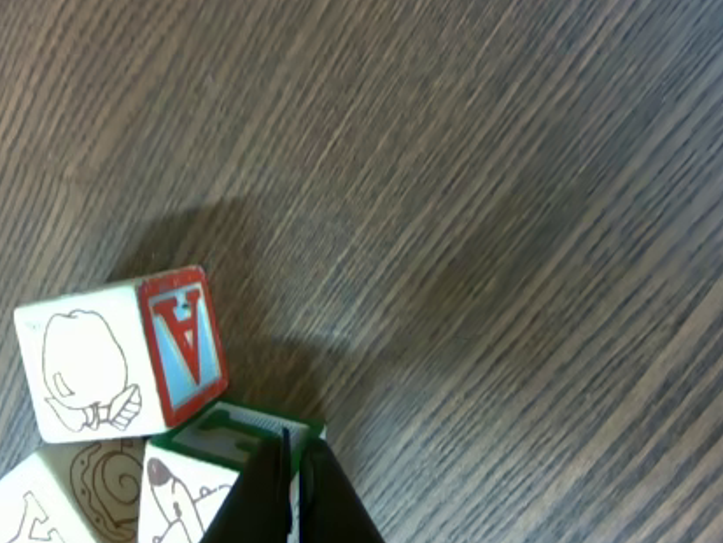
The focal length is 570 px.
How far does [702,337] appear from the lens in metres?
0.114

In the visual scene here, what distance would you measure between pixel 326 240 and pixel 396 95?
0.034m

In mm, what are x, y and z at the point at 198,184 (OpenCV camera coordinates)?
(-38, -20, 128)

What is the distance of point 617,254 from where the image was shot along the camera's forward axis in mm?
114

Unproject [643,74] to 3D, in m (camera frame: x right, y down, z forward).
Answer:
(0.051, -0.036, 0.109)

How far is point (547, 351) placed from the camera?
0.119m

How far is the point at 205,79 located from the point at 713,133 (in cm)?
10.1

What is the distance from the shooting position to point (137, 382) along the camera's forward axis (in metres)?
0.104

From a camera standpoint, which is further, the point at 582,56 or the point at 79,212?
the point at 79,212

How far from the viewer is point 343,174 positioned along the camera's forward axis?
0.122m

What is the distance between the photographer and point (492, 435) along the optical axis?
123 mm

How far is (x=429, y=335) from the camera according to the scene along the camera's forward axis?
0.404 ft

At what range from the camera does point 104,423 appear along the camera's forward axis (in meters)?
0.106

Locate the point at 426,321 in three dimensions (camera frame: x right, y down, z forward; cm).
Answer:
(1.3, 1.0, 12.3)

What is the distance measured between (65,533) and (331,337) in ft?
0.225

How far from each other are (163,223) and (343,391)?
0.189 ft

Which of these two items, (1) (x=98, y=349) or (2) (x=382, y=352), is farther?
(2) (x=382, y=352)

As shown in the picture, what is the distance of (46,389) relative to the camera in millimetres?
108

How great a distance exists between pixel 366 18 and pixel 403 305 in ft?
0.198

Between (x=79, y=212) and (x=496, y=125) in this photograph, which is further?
(x=79, y=212)

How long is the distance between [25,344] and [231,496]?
0.065 m
